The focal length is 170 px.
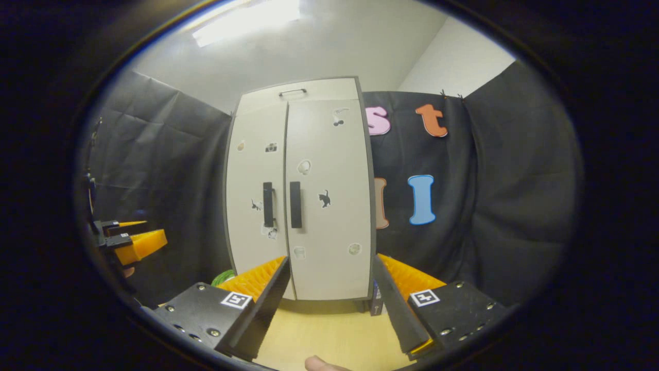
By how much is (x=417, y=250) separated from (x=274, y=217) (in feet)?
2.795

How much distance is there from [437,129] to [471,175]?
0.407m

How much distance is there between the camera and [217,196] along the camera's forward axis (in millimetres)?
853

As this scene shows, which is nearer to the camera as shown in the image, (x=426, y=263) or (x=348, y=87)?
(x=348, y=87)

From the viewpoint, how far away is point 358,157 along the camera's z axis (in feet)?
1.645

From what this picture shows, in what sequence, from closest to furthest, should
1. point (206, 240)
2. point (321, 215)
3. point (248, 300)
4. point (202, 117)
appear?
1. point (248, 300)
2. point (321, 215)
3. point (202, 117)
4. point (206, 240)

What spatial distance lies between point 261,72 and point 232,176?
173.9 centimetres

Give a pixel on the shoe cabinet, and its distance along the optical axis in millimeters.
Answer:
(303,196), 506 millimeters

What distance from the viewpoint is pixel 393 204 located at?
887mm

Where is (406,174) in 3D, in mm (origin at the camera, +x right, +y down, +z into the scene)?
(442, -99, 878)

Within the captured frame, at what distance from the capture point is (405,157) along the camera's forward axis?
0.883 m

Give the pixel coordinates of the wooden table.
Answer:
(329, 329)

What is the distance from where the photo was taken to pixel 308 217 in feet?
1.641

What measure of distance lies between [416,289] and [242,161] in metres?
0.637

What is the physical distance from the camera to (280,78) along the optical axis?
4.999 feet

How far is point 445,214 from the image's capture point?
2.670 ft

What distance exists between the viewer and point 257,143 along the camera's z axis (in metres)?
0.541

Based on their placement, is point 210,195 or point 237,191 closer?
point 237,191

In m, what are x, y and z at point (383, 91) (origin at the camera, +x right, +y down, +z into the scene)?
(0.377, -0.797, 0.943)
